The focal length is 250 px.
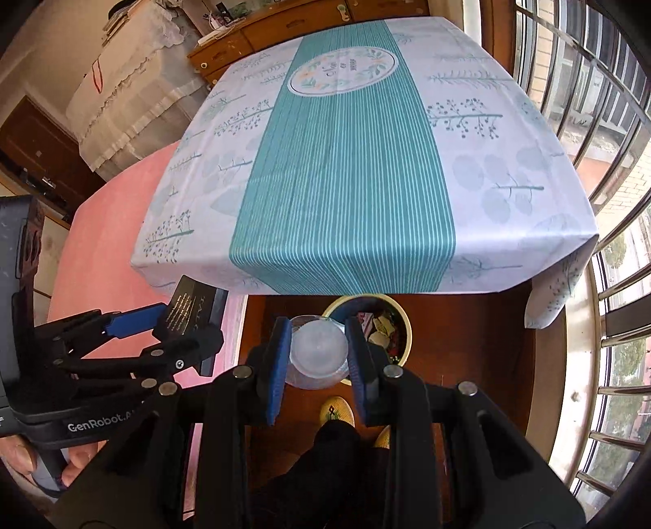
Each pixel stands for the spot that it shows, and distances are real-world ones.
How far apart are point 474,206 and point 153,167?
99.4 cm

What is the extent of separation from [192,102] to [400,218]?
145.5 centimetres

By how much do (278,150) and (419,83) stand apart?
22.3cm

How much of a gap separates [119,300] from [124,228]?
28.0cm

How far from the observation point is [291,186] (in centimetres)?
26.7

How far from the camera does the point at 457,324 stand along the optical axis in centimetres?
67.9

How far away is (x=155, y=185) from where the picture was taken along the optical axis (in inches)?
26.98

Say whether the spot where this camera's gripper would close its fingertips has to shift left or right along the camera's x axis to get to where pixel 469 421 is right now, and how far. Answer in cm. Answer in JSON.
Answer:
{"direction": "right", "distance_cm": 4.1}

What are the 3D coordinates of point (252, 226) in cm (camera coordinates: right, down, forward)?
(-7.1, -3.4, 26.3)

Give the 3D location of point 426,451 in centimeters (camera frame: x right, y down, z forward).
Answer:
(2.5, 4.5, 4.1)

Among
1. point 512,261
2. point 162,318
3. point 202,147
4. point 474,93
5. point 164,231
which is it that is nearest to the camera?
point 162,318

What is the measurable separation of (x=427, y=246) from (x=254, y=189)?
202 mm

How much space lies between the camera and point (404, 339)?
58.9cm

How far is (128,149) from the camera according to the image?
131.2 centimetres

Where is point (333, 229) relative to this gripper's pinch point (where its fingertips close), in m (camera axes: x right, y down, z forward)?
(0.013, -0.062, 0.098)

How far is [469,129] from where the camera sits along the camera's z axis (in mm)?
216

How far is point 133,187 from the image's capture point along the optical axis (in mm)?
773

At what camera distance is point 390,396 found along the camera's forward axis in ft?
0.225

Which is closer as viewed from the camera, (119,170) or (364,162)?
(364,162)

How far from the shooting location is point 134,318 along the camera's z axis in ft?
0.496

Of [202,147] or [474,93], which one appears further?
[202,147]

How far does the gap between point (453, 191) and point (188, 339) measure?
0.774 ft

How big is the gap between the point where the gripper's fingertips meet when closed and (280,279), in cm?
16.3

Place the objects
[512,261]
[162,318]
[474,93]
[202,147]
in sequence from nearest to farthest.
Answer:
1. [162,318]
2. [512,261]
3. [474,93]
4. [202,147]

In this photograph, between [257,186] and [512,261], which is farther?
[257,186]

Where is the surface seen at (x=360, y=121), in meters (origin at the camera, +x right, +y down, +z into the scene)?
(0.051, -0.166, 0.272)

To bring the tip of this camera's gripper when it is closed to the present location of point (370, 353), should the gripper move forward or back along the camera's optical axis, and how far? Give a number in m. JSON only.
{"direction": "back", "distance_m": 0.039}
